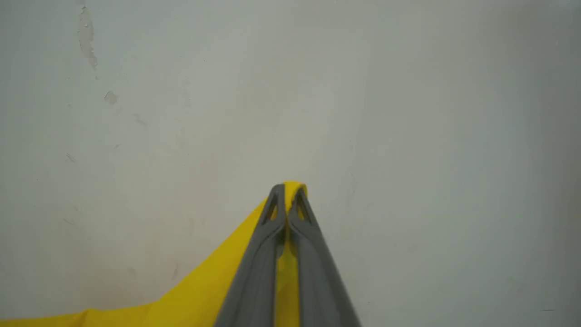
Find the distance between the point at (369, 162) and the camera. -> 325 mm
Length of the straight line joining the point at (47, 124) and the point at (359, 80)? -> 429 mm
In this image, is the point at (162, 268) over 760 mm away from the camera? -> No
What's the camera depth reading for the point at (47, 124)? -> 284 mm
Could you estimate how far the point at (359, 80) is from the camera? -> 313 mm
Where along the depth axis is the point at (51, 48), counting from the camera? -> 277 mm
depth from camera for the point at (275, 96) -> 318 mm
